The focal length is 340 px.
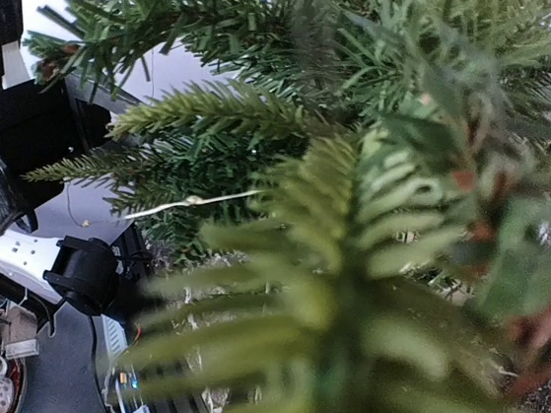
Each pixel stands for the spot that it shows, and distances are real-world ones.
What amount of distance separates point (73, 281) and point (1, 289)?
33.6cm

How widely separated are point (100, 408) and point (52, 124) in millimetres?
412

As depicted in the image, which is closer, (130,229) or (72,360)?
(72,360)

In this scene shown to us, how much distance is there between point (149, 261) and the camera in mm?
513

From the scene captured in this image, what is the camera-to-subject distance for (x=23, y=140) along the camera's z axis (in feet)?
0.474

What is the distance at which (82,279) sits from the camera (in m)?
0.348

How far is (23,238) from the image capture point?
0.365 metres

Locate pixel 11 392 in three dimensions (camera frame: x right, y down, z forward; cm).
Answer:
(-52.2, 37.6, 45.6)

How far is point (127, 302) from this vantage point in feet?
1.338

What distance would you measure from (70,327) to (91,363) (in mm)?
126

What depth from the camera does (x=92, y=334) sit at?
477 mm

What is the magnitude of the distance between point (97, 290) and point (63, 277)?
47mm

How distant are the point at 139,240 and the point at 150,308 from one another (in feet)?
0.576

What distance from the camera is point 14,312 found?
571mm

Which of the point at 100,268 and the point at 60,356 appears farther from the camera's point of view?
the point at 60,356

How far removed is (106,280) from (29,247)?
0.124 m

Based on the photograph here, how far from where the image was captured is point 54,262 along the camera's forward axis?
352 millimetres

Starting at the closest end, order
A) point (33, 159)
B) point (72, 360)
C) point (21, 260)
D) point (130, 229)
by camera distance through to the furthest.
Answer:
point (33, 159)
point (21, 260)
point (72, 360)
point (130, 229)

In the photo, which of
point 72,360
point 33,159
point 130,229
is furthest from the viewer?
point 130,229

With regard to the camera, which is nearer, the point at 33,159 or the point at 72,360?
the point at 33,159

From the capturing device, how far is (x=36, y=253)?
1.168 feet

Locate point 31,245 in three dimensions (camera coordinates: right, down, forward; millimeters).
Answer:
(-320, 53, 360)

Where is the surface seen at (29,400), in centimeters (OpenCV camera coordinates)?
(-47.3, 38.1, 45.6)
